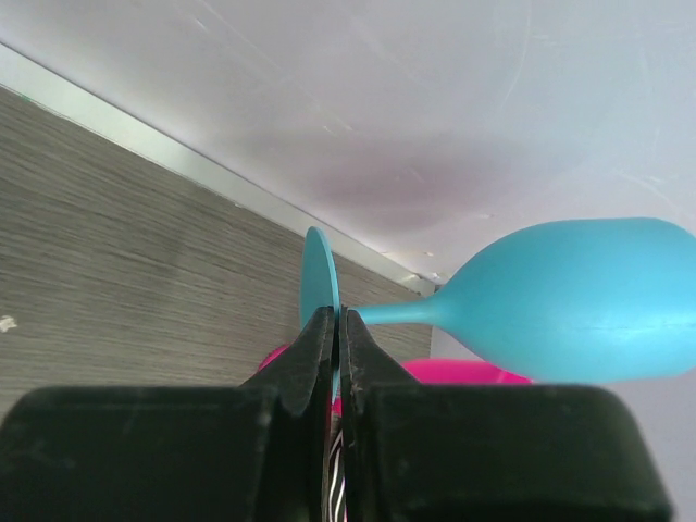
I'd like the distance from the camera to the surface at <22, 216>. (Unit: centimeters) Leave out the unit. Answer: 20.2
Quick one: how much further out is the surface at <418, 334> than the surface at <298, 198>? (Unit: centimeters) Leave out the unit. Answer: 11.8
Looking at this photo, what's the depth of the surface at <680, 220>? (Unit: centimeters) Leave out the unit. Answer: 29.1
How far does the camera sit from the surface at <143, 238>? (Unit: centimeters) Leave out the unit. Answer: 24.6
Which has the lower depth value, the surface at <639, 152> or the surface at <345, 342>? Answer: surface at <345, 342>
